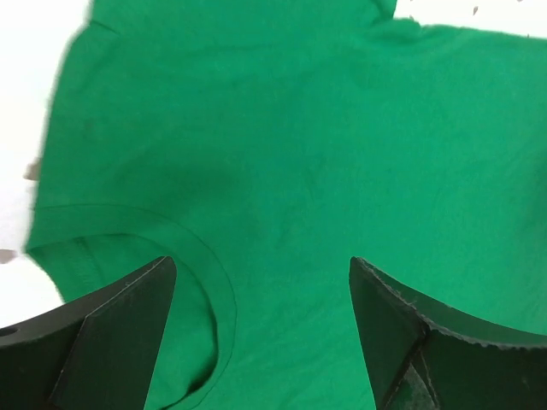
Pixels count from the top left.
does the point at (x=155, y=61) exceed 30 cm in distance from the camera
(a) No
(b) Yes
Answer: (a)
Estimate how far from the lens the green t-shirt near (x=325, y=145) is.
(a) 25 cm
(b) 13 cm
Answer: (a)
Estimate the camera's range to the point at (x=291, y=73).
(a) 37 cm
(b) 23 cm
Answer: (b)
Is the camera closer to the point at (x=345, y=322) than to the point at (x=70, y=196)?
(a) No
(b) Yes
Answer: (a)
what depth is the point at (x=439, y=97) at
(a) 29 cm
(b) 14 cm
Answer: (a)
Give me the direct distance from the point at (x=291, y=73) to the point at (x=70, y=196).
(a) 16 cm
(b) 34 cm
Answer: (a)
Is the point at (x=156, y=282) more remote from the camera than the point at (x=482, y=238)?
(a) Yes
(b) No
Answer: (b)
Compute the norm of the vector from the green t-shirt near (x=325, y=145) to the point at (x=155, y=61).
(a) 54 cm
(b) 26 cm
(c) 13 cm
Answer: (c)
